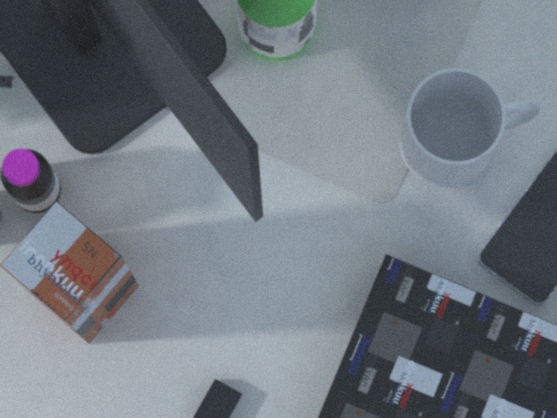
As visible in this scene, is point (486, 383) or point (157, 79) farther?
point (486, 383)

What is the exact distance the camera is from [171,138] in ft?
5.970

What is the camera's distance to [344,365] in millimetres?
1731

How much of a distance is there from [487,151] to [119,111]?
339 mm

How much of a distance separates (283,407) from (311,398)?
2.6 cm

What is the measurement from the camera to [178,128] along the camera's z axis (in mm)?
1821

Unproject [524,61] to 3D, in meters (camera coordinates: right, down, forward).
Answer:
(0.222, -0.133, 1.829)

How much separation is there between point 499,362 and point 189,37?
1.320ft

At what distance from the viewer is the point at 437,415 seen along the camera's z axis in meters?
1.724

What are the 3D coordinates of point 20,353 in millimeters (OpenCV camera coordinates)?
(-228, 127, 1790)

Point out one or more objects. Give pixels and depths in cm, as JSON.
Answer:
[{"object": "box", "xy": [71, 272], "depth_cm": 160.2}]

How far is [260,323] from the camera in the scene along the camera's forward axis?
1.793m

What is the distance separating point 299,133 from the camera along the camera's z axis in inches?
71.58

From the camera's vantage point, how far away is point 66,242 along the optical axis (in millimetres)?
1605

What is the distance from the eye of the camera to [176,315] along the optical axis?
1.794 m

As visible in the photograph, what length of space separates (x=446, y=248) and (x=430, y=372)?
0.423ft
